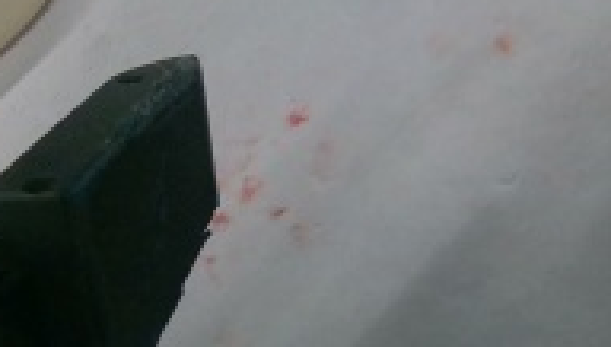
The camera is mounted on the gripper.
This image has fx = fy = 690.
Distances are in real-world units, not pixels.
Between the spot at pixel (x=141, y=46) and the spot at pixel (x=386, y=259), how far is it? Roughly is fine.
Around 9 centimetres.
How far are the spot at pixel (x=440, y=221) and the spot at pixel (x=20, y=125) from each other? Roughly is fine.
My estimate is 11 centimetres.
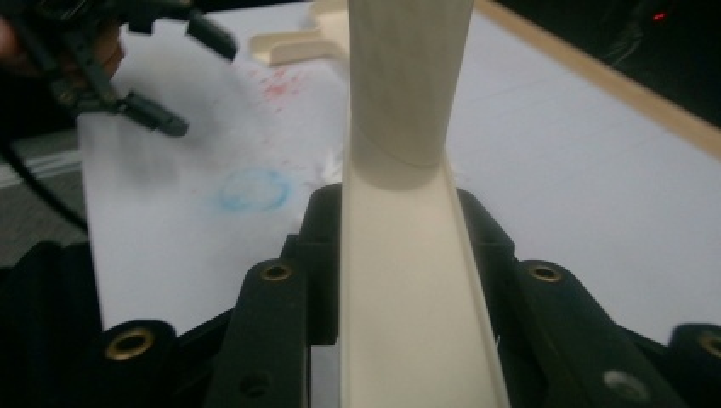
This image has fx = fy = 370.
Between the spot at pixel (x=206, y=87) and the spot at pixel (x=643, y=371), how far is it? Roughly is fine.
Around 37 centimetres.
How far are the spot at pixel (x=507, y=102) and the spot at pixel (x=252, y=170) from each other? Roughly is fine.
My estimate is 26 centimetres.
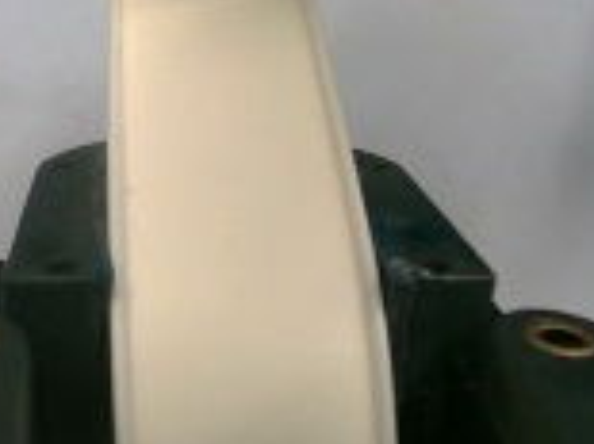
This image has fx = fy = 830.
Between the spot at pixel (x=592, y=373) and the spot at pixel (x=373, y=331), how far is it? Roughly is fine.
Around 2 centimetres.
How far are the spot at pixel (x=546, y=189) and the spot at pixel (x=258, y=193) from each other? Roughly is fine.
My estimate is 21 centimetres.
